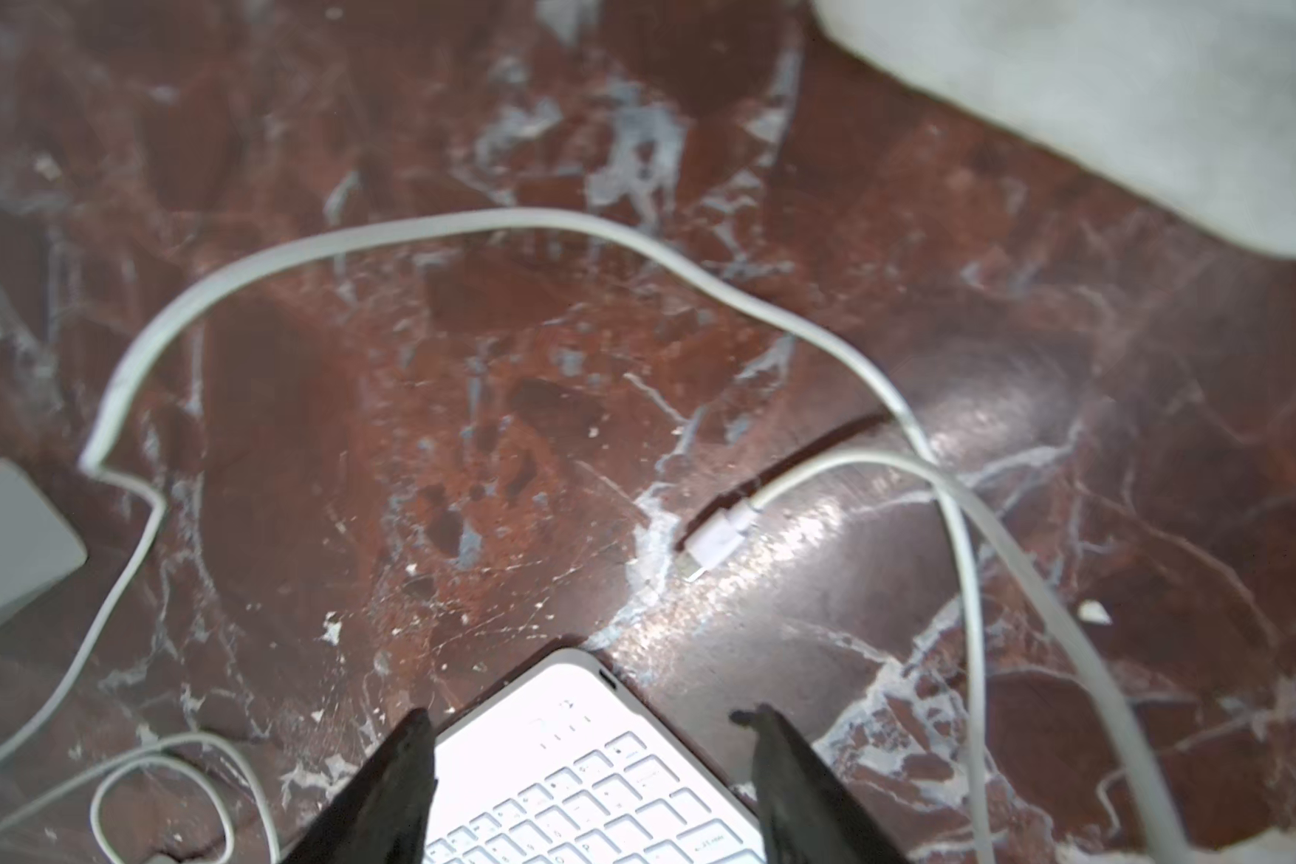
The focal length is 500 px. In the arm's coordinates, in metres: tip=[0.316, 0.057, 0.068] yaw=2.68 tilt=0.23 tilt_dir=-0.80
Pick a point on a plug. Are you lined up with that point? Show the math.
Plug: at (714, 535)
Going straight down, the gripper lands at: (638, 543)
Gap right in the image ≈ 0.022 m
Gap up in the image ≈ 0.008 m
Image right, in the arm's axes = (cos(yaw), sin(yaw)) = (cos(2.68), sin(2.68)) = (-0.895, 0.445)
Image up, in the arm's axes = (-sin(yaw), cos(yaw)) = (-0.445, -0.895)
Move = gap right × image right + gap up × image up = 0.022 × (-0.895, 0.445) + 0.008 × (-0.445, -0.895) = (-0.023, 0.003) m
Goal = tip + move = (0.316, 0.057) + (-0.023, 0.003) = (0.293, 0.060) m
Length of the move = √((-0.023)² + 0.003²) = 0.023 m
Lined up (within 0.02 m)? 0.023 ≥ 0.02, so no
